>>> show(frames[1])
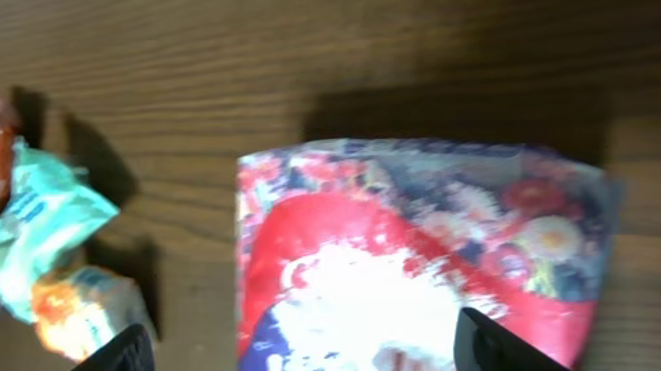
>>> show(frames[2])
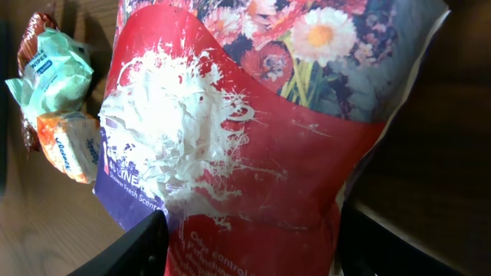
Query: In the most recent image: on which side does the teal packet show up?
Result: left
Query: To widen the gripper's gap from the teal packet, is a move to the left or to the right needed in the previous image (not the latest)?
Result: right
